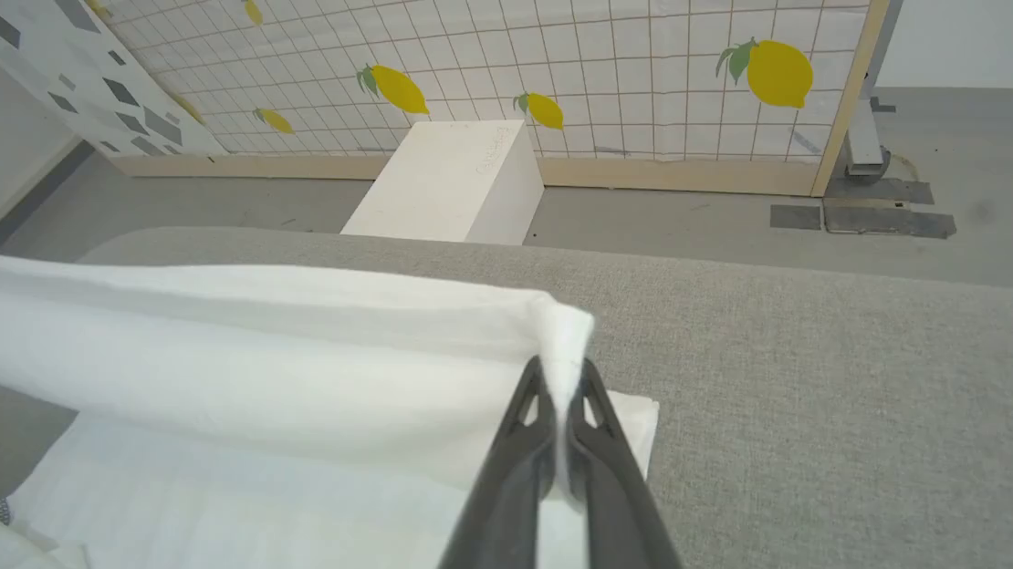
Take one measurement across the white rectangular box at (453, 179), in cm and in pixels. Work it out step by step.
Physical size ≈ 27.7 cm
Opposite edges: (380, 175), (542, 184)
Size in the image = √((542 − 380)² + (184 − 175)²) = 162 px
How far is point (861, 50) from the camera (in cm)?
51.0
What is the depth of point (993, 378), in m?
0.19
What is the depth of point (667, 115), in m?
0.66
